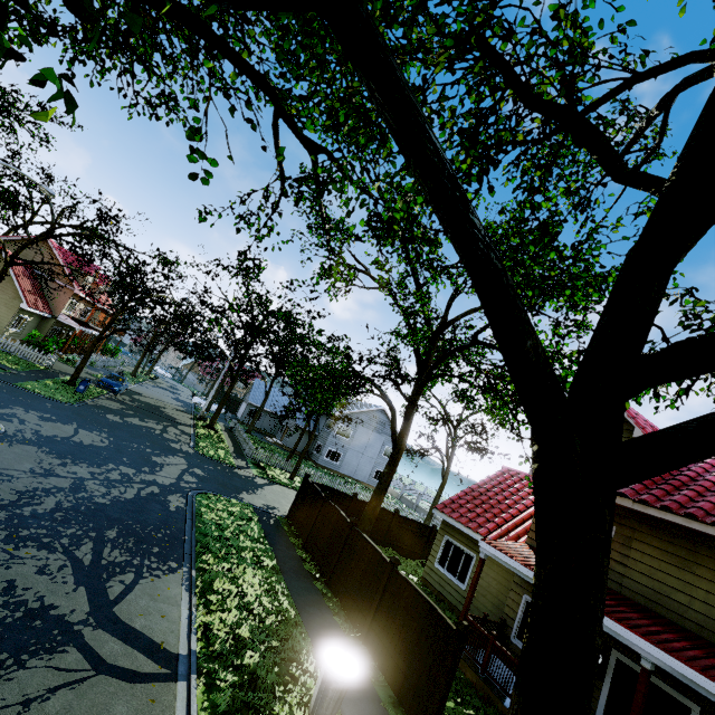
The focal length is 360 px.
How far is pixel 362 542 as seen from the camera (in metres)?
11.6

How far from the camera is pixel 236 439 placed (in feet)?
114

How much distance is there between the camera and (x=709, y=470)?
10625 millimetres

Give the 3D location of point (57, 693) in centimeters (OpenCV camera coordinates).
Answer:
(-421, 471, 502)

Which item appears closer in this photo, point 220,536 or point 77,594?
point 77,594

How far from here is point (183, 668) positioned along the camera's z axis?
252 inches

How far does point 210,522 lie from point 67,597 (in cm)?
633

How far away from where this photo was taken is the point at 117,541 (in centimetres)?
927

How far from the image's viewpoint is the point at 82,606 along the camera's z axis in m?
6.70

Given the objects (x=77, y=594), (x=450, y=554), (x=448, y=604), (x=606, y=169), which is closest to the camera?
(x=606, y=169)

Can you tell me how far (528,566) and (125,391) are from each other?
35816mm

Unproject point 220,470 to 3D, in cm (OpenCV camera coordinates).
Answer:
(-800, 663, 2089)

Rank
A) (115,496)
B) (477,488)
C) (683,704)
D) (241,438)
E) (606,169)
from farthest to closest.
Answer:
(241,438), (477,488), (115,496), (683,704), (606,169)

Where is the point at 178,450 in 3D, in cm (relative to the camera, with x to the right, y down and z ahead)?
(-1052, 548, 2098)

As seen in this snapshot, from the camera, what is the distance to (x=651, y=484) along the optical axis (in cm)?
1036

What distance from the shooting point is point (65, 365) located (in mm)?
31391

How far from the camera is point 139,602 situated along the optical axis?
7.46 meters

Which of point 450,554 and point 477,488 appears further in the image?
point 477,488

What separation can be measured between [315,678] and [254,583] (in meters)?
3.23

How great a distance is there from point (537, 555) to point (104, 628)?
774 centimetres

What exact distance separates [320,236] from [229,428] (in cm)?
3205

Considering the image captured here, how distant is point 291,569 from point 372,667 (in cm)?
432
